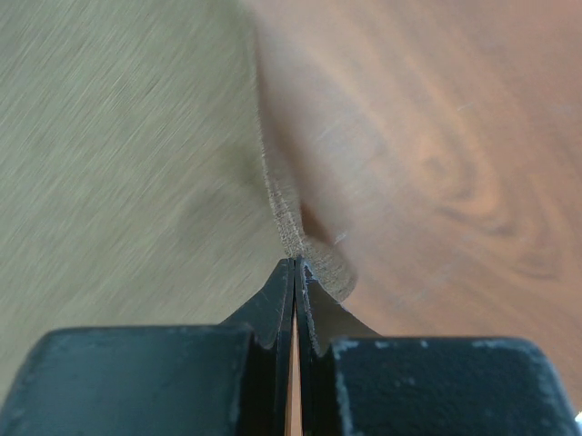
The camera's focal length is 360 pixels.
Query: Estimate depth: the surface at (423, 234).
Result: The depth is 9.6 inches.
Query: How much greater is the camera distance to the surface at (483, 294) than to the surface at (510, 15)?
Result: 2.1 inches farther.
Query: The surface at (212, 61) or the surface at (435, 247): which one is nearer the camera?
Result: Pretty sure it's the surface at (212, 61).
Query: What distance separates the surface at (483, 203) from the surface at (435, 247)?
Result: ~1.7 inches
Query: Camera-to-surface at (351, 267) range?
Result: Roughly 9.8 inches from the viewpoint.
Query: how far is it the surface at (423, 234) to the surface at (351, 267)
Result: They're about 2.1 inches apart.
